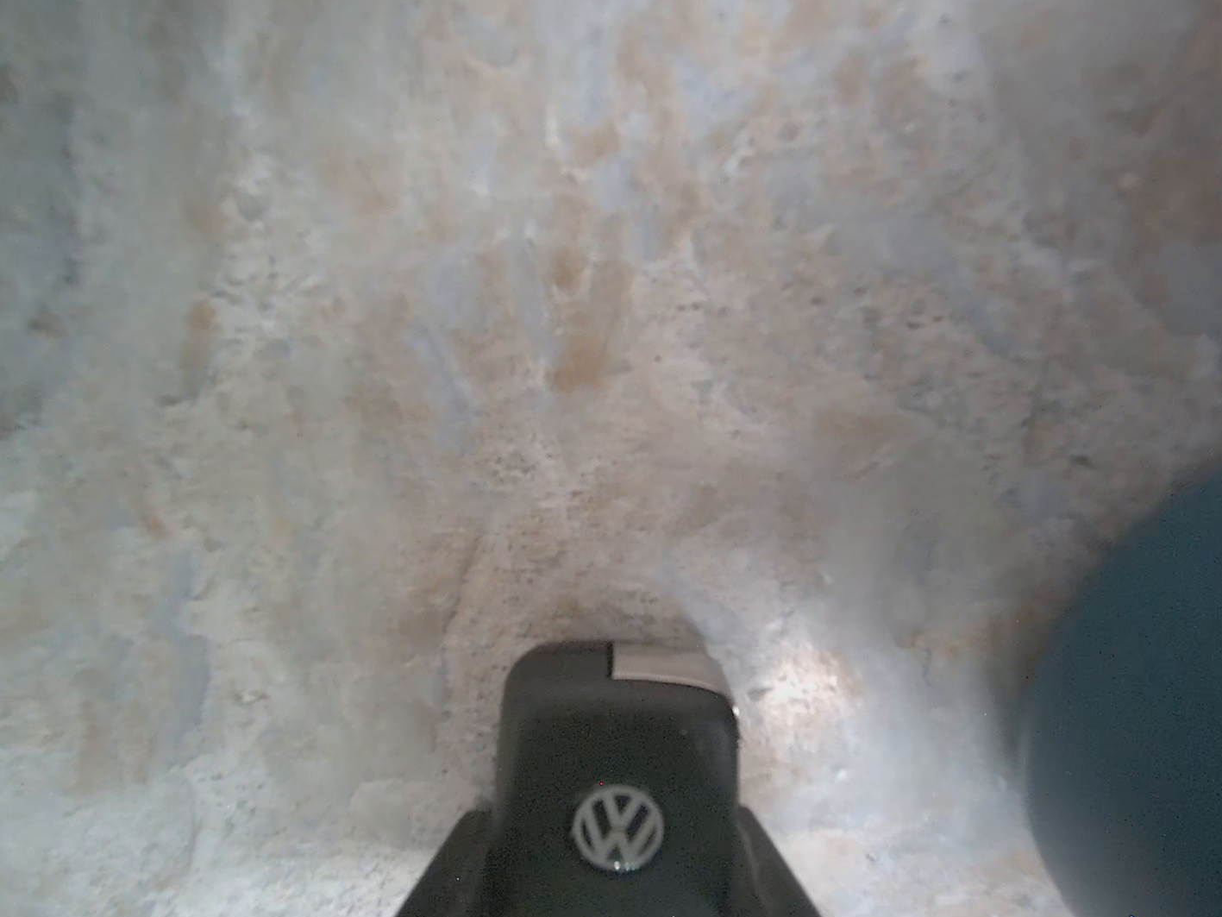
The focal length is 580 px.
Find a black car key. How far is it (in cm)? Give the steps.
Location: (609, 871)
Opposite edges: (493, 816), (734, 820)
Span in the image = √((734 − 493)² + (820 − 816)²) = 241 px
True span ≈ 3.1 cm
Distance = focal length × true span ÷ span in the image = 580 × 3.1 ÷ 241 = 7.5 cm
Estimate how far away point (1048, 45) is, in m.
0.064
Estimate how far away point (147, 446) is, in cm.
7.5
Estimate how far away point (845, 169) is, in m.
0.067
